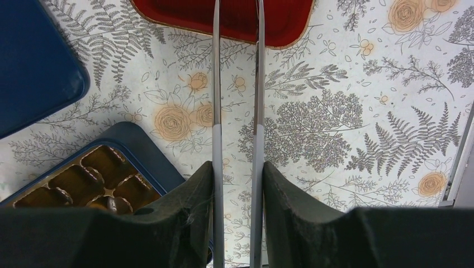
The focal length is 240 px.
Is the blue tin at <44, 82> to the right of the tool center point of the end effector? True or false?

False

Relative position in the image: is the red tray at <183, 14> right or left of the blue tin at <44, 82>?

right

